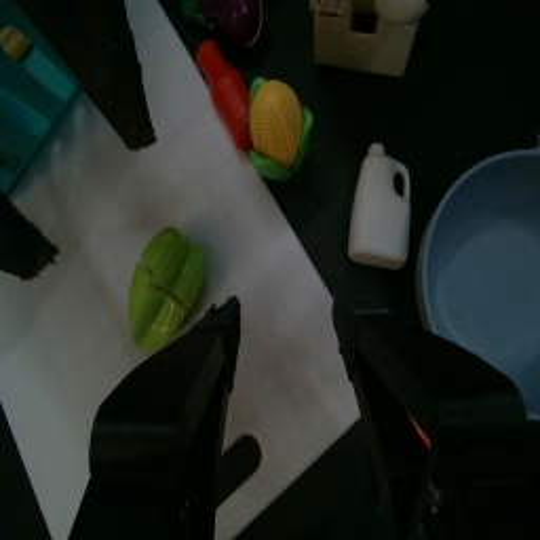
[request] To pick up the white bottle at <382, 205>, how wide is it across?
A: 6.7 cm
B: 3.9 cm
[reply] B
[request] How far would I have to move to get from the corn cob at <275, 121> to the white bottle at <382, 205> in a straight line?
A: 50.9 cm
B: 15.7 cm
C: 8.7 cm
D: 28.3 cm
[reply] C
[request] Based on this photo, what's the distance between the green vegetable at <165, 285> and the red pepper at <220, 85>?
A: 6.7 cm
B: 12.7 cm
[reply] B
[request] please estimate depth for the green vegetable at <165, 285>
A: 23.4 cm
B: 16.2 cm
[reply] A
